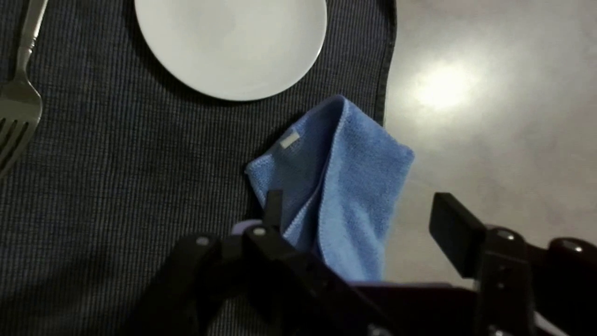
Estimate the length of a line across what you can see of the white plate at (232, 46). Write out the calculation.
True size ~ 13.2 cm
Edge pixels: (151, 50), (320, 50)
Size in the image = 320 - 151 = 169 px
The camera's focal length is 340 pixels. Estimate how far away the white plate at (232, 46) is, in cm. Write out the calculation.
Distance = focal length * true size / size in the image = 340 * 13.2 / 169 = 26.6 cm
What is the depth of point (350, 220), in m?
0.284
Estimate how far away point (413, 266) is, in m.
0.315
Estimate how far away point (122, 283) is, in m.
0.254
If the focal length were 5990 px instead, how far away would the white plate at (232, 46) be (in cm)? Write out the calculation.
Distance = focal length * true size / size in the image = 5990 * 13.2 / 169 = 467.9 cm
